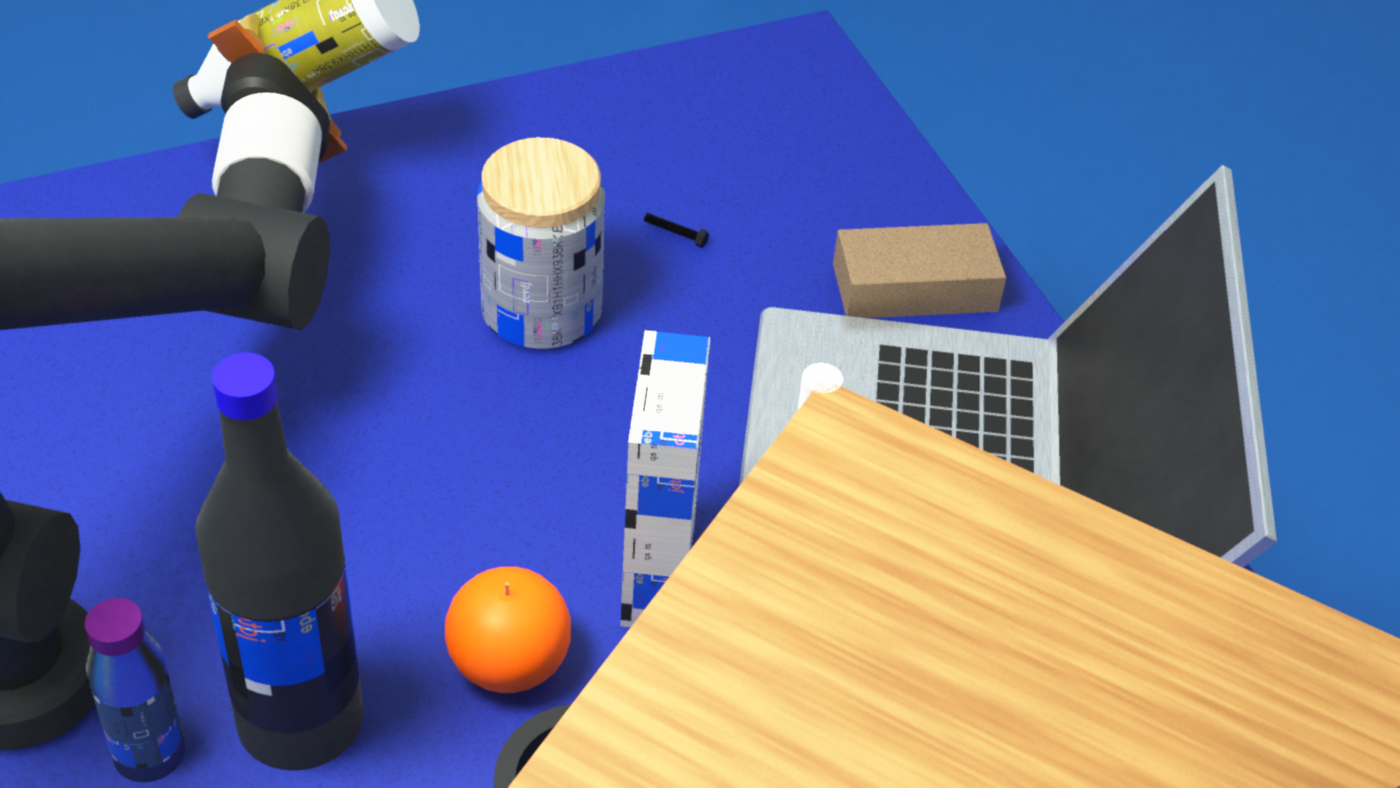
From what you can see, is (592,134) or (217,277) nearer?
(217,277)

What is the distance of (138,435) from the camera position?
4.353 feet

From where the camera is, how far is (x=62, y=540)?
110.1cm

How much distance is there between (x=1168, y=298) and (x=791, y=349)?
0.892 ft

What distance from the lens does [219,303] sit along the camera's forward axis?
1.198m

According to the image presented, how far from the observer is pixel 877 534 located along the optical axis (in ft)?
1.686

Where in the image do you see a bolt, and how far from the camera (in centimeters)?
(678, 229), 148.8 centimeters

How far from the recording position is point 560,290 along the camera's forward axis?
1.358 metres

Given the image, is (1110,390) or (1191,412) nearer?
(1191,412)

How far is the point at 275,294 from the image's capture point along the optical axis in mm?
1229

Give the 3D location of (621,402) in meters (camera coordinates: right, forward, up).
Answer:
(-0.055, 1.373, -0.006)

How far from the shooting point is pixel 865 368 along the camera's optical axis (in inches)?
54.83

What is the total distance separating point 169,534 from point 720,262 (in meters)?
0.459

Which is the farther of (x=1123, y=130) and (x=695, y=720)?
(x=1123, y=130)

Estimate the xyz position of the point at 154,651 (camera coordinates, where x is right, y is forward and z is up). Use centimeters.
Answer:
(-30.4, 108.5, -14.4)

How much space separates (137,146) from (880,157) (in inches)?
56.78

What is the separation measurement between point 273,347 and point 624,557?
0.355 meters

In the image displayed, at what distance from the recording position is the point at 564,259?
4.391 feet
